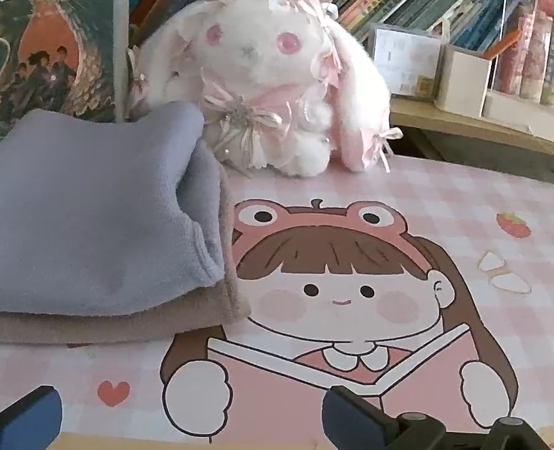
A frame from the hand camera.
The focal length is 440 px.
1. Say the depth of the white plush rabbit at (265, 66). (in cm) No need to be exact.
The white plush rabbit at (265, 66) sits 34 cm from the camera.
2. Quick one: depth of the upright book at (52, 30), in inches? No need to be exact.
In camera coordinates, the upright book at (52, 30) has a depth of 14 in.
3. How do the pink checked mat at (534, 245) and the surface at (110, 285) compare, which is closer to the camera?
The pink checked mat at (534, 245) and the surface at (110, 285) differ in depth, and the closer of them is the surface at (110, 285).
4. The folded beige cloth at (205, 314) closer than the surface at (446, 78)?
yes
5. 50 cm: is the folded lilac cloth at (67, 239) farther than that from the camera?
no
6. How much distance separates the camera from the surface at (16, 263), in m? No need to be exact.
Seen from the camera, the surface at (16, 263) lies at a depth of 0.21 m.
